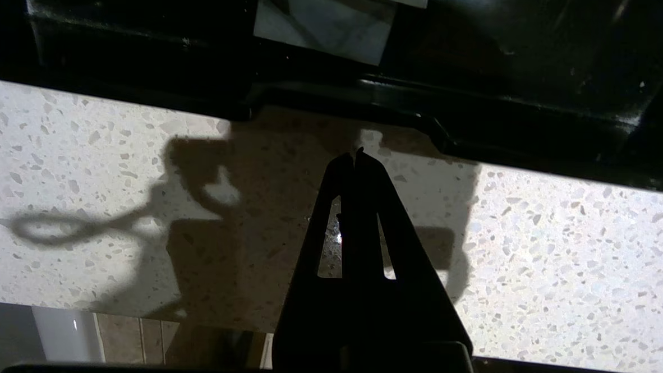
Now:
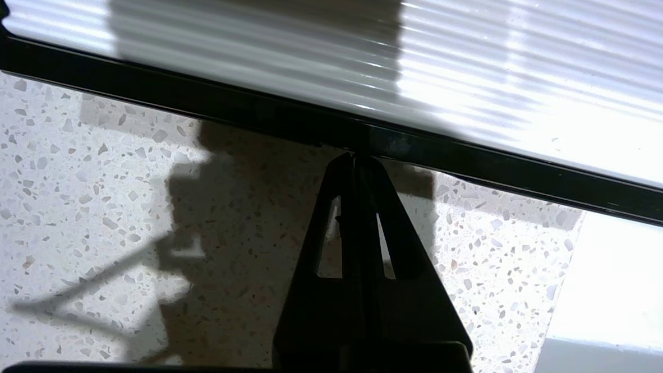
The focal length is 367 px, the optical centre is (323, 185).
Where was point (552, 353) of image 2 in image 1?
out of view
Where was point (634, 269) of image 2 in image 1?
out of view
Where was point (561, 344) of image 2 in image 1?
out of view
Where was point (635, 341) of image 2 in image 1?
out of view
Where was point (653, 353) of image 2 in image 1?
out of view
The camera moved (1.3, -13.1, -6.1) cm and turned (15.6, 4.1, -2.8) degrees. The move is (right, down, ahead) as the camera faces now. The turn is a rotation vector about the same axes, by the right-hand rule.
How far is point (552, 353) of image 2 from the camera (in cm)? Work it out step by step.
Match in image 1: out of view, so can't triangulate
Estimated depth ~ 19.1 cm
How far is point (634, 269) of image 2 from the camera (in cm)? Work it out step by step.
Match in image 1: out of view, so can't triangulate
Estimated depth ~ 18.6 cm
